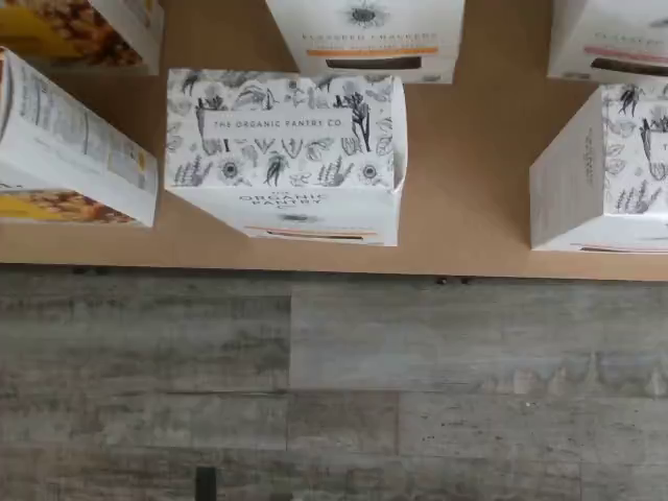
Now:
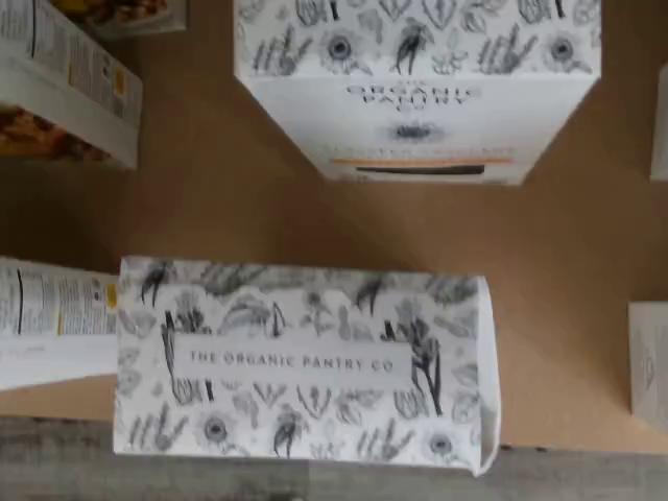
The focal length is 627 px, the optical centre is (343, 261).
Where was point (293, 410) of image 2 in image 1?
[279, 154]
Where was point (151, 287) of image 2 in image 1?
[189, 84]
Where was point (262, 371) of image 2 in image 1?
[260, 130]
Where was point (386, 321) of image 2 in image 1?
[337, 95]
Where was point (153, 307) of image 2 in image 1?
[190, 96]
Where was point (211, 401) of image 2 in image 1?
[227, 151]
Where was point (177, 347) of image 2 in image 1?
[206, 119]
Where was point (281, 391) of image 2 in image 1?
[271, 143]
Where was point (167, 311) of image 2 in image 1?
[199, 98]
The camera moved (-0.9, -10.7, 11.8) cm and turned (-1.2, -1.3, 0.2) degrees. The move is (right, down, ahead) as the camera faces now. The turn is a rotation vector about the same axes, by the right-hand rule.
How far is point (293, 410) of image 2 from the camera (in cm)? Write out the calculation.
Match in image 1: (279, 154)
Lens distortion: small
With the camera's turn undone = (279, 154) rotated by (1.2, 1.3, -0.2) degrees = (293, 141)
Parallax in y = 141 - 410 = -269 px
Pixels from centre = 141 - 261 = -120 px
Depth = (focal length × move down - pixels from centre × move ahead) / parallax = (627 × (-10.7) - (-120) × 11.8) / (-269) = (-6708.9 - (-1416)) / (-269) = -5292.9 / (-269) = 19.7 cm
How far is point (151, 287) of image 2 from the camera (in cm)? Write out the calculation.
Match in image 1: (189, 84)
Lens distortion: small
With the camera's turn undone = (189, 84) rotated by (1.2, 1.3, -0.2) degrees = (202, 71)
Parallax in y = 71 - 287 = -216 px
Pixels from centre = 71 - 261 = -190 px
Depth = (focal length × move down - pixels from centre × move ahead) / parallax = (627 × (-10.7) - (-190) × 11.8) / (-216) = (-6708.9 - (-2242)) / (-216) = -4466.9 / (-216) = 20.7 cm
